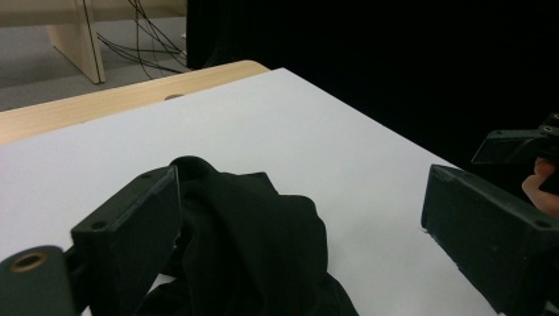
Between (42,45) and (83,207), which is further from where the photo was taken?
(42,45)

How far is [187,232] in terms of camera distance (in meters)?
0.193

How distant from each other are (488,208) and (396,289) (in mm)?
250

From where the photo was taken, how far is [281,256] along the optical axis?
0.584 feet

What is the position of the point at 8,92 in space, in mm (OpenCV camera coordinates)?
(-1394, -337, 1463)

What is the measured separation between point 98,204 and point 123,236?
27.3 cm

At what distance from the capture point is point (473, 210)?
0.071m

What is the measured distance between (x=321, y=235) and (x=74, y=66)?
82.79 inches

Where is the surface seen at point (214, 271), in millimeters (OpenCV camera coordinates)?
(-40, 70, 175)

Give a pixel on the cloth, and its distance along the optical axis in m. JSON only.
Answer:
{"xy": [251, 237], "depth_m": 0.178}

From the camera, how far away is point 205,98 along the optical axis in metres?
0.478

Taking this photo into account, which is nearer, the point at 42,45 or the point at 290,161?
the point at 290,161

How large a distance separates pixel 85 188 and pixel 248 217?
0.217 metres

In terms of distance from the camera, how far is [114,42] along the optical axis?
1.949 meters

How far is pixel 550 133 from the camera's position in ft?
0.617

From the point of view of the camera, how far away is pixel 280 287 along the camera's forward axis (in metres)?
0.165

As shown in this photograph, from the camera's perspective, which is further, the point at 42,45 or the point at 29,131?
the point at 42,45

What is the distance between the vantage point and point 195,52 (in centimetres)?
151.2
